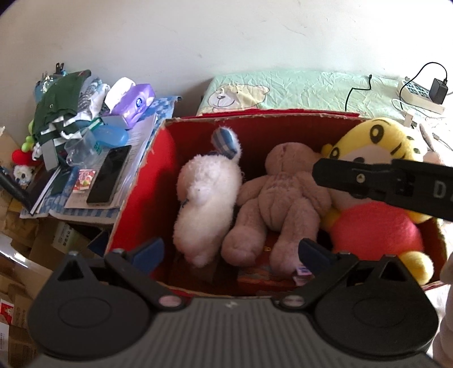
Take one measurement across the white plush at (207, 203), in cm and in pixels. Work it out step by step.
True size ~ 10.9 cm
Edge pixels: (203, 266), (211, 155)
Size in pixels = sqrt((211 - 203)**2 + (266 - 155)**2) = 111 px
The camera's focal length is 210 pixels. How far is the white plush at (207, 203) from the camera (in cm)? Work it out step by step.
Depth = focal length * true size / size in pixels = 210 * 10.9 / 111 = 20.6 cm
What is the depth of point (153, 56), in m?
0.514
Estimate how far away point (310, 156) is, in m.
0.212
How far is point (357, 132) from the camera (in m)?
0.174
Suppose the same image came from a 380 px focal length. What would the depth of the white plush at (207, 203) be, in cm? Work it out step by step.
Depth = focal length * true size / size in pixels = 380 * 10.9 / 111 = 37.3 cm
